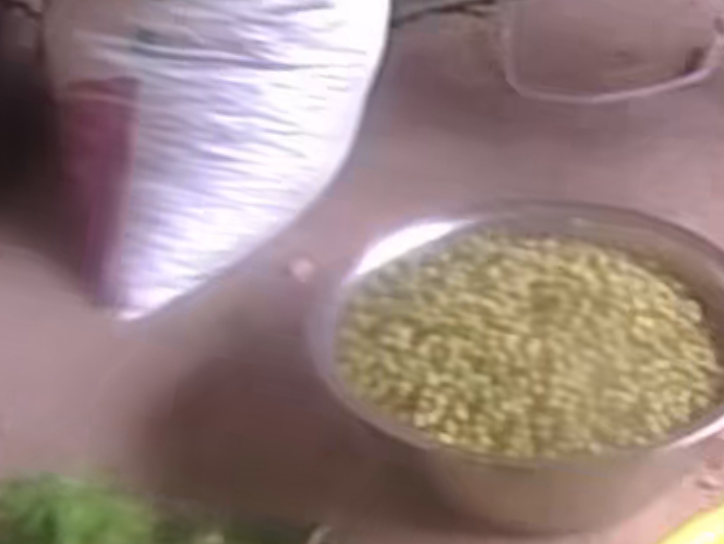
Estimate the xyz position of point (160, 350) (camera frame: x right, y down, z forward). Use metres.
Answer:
(-0.225, 0.087, 1.564)

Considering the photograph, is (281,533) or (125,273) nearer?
(281,533)

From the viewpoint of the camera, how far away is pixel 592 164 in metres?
1.862

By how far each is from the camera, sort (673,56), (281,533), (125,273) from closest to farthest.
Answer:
(281,533), (125,273), (673,56)

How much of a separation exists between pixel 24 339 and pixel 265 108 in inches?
14.79

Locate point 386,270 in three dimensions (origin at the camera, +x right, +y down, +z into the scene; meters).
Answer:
(0.027, -0.002, 1.444)

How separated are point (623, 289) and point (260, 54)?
48.4cm

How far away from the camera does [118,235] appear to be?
158.9 cm

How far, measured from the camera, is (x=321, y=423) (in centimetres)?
143.2

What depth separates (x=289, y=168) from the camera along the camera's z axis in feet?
5.438

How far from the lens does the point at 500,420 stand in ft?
4.081

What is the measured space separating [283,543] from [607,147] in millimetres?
879

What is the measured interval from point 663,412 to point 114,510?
1.603ft

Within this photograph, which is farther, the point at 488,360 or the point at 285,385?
the point at 285,385

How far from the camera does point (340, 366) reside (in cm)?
130.5

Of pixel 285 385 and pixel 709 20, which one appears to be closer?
pixel 285 385

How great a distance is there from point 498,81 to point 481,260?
634 millimetres

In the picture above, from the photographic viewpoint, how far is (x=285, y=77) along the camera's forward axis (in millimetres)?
1583

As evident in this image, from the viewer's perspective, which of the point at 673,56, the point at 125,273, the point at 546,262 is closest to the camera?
the point at 546,262

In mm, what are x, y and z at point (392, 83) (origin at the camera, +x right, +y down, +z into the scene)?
(45, -273, 1994)

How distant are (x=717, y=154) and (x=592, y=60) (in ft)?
1.009

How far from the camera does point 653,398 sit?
125.0 cm

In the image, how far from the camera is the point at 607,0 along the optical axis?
7.435ft
